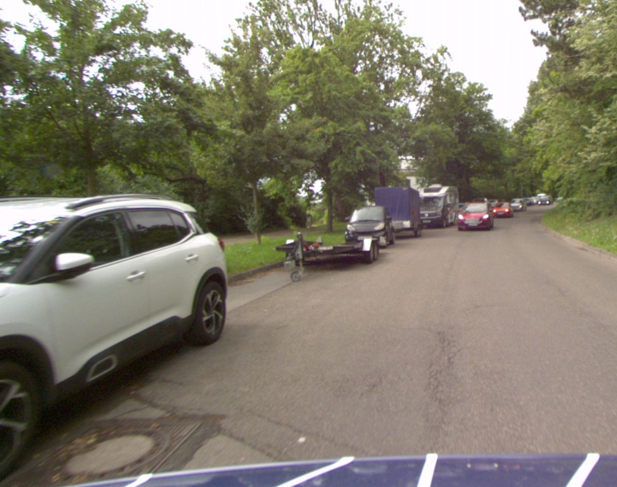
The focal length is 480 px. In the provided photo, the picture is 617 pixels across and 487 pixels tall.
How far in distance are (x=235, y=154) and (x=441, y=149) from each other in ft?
93.1

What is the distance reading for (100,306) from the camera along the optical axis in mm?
4223

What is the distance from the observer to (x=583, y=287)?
711 cm

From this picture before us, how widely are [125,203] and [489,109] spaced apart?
34.9 meters

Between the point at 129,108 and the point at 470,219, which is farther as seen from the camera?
the point at 470,219

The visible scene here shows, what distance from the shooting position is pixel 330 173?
25636 mm

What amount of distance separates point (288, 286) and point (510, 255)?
19.5 feet

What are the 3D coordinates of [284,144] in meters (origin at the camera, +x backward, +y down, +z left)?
(-16.83, -3.38, 0.61)

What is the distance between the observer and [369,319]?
7.14m

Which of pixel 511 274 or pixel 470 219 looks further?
pixel 470 219

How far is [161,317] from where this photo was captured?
501cm

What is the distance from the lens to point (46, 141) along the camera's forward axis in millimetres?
10846

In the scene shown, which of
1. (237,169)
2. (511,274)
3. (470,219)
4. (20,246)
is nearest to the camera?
(20,246)

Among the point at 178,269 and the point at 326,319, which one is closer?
the point at 178,269

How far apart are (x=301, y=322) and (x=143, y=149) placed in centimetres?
629

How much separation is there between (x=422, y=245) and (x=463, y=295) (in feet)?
36.7

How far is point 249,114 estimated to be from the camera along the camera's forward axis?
16.2m

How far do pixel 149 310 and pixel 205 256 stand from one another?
1.27 m

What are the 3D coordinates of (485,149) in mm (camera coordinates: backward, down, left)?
(-46080, -9692, -18436)

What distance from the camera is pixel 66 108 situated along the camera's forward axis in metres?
10.2

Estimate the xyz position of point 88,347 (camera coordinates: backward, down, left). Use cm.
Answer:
(-408, 74, 150)

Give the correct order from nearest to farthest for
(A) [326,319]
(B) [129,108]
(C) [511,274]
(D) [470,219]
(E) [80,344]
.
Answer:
(E) [80,344] < (A) [326,319] < (C) [511,274] < (B) [129,108] < (D) [470,219]

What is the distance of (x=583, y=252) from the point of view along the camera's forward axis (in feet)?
38.2
